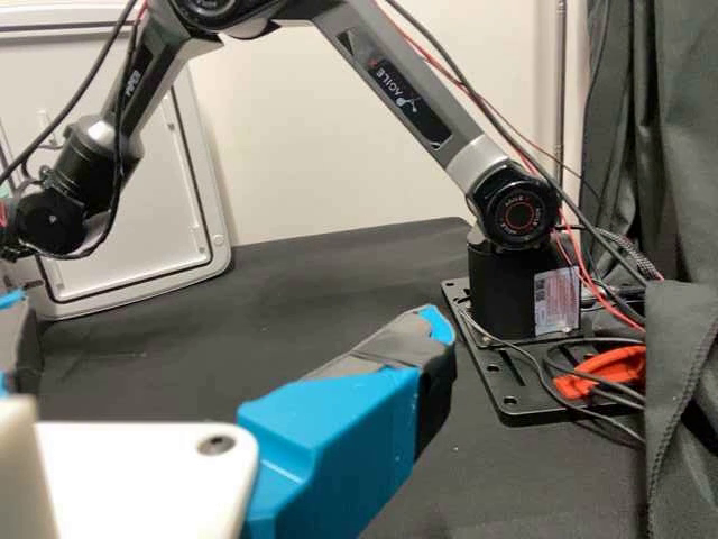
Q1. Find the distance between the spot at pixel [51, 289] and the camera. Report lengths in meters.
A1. Estimated at 0.637 meters.

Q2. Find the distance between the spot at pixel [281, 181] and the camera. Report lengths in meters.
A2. Estimated at 0.814 meters.

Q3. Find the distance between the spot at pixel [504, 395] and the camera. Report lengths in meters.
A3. Estimated at 0.377 meters.

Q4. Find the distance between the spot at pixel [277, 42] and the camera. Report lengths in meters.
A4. Estimated at 0.745 meters.

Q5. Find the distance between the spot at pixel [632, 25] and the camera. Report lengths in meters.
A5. Estimated at 0.607 meters.

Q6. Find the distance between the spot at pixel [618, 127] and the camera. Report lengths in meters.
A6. Estimated at 0.653 meters.

